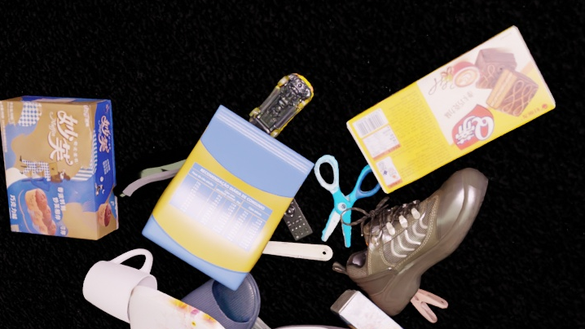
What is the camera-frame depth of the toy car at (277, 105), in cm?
102.2
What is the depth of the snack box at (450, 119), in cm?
93.8
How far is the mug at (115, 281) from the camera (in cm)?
116.7
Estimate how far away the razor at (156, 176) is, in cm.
109.7
